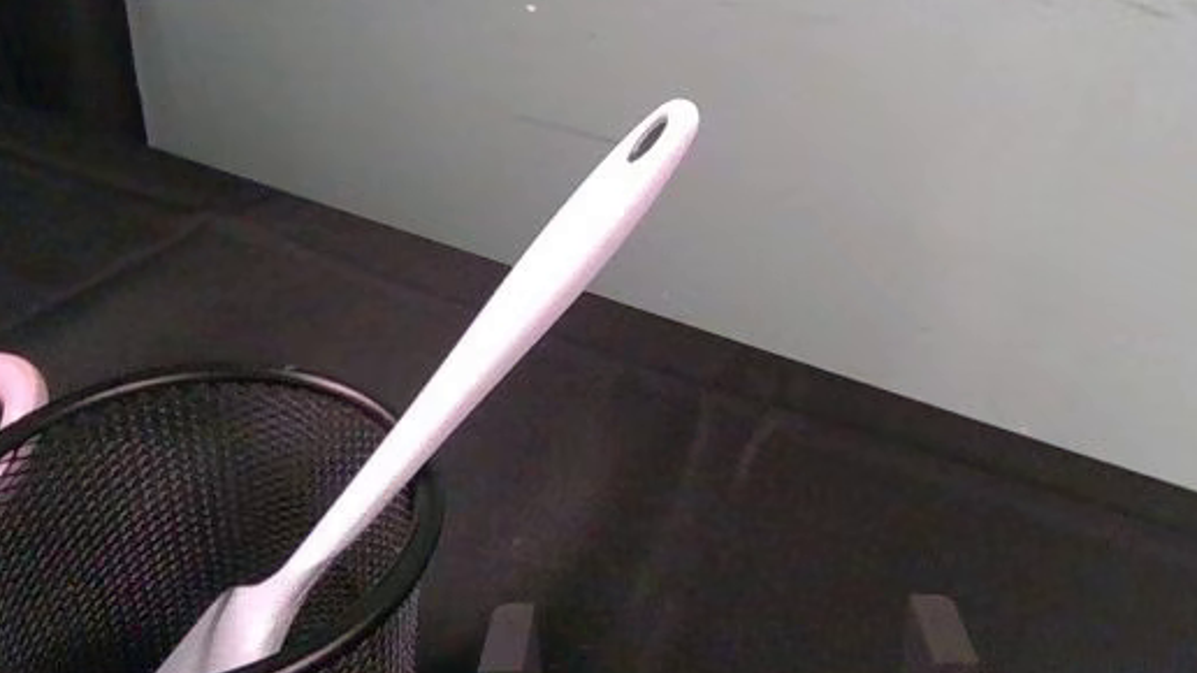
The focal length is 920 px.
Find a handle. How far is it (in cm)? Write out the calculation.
Pixel: (606, 207)
Opposite edges: (289, 582), (693, 105)
Size in pixels = √((693 - 289)² + (582 - 105)²) = 625 px
Physical size ≈ 13.0 cm
Distance from the camera = focal length · physical size / size in pixels = 920 · 13.0 / 625 = 19.1 cm
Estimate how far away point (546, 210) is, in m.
0.79
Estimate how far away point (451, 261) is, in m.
0.44
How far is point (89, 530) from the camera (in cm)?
19.9
